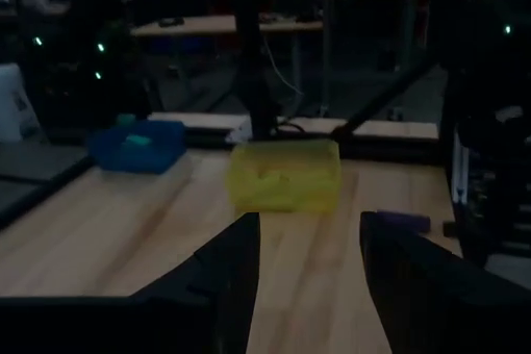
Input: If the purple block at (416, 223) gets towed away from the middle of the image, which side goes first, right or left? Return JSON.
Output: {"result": "right"}
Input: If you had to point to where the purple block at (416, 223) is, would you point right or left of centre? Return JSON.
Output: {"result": "right"}
